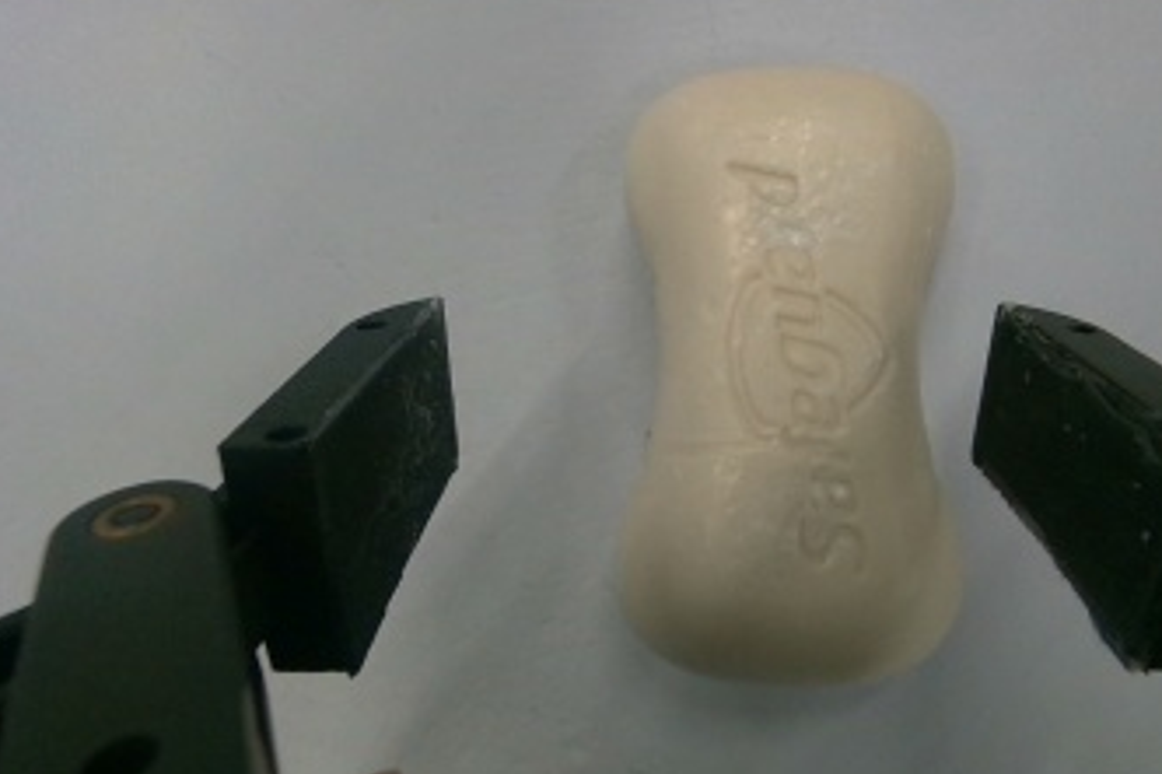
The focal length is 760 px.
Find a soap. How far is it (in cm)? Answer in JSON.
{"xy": [789, 541], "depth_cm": 10.5}
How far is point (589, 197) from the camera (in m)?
0.143
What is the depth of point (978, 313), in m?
0.137
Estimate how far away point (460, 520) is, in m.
0.138
